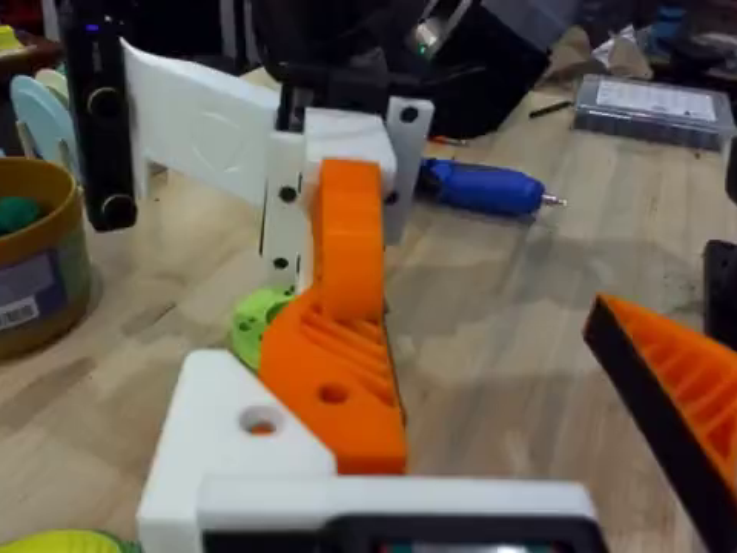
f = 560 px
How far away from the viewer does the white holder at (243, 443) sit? approx. 9.7 cm
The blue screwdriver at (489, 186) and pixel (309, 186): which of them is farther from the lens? the blue screwdriver at (489, 186)
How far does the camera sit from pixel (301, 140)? approx. 23.4 cm
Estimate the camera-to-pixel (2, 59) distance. approx. 134.0 cm
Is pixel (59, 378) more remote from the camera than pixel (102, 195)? yes
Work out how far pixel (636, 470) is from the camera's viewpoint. approx. 34.7 cm
